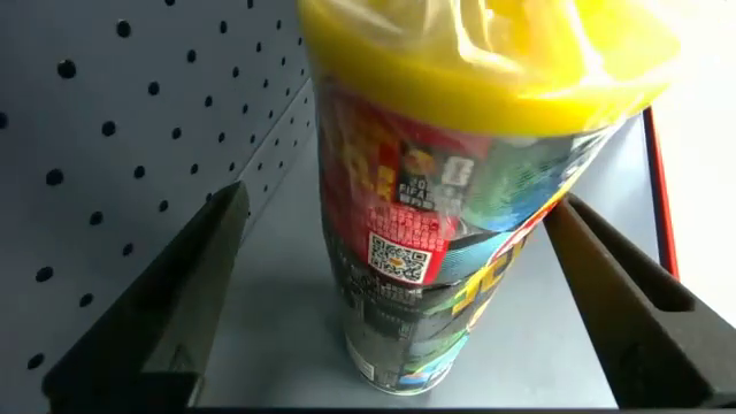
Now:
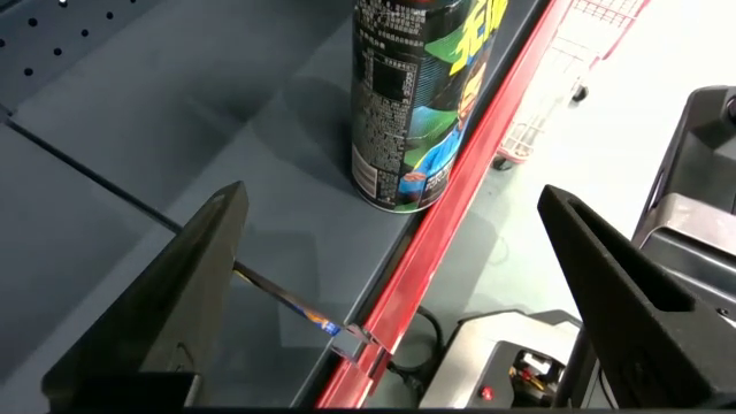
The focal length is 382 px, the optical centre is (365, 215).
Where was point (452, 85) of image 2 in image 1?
moved
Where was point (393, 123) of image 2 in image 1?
moved
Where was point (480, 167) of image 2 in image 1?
hidden
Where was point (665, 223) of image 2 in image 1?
out of view
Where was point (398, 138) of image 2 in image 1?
moved
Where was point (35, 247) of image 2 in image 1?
out of view
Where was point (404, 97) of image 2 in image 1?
moved
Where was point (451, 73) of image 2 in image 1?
moved
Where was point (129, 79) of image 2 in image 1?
[253, 359]
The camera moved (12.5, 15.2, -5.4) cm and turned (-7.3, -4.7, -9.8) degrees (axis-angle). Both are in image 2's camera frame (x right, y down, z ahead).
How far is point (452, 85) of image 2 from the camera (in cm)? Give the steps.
Same point in image 1: it moved, so can't triangulate
Depth by eye ≈ 16.5 cm
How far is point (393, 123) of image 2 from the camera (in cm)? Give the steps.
Same point in image 1: it moved, so can't triangulate
Depth by eye ≈ 18.2 cm
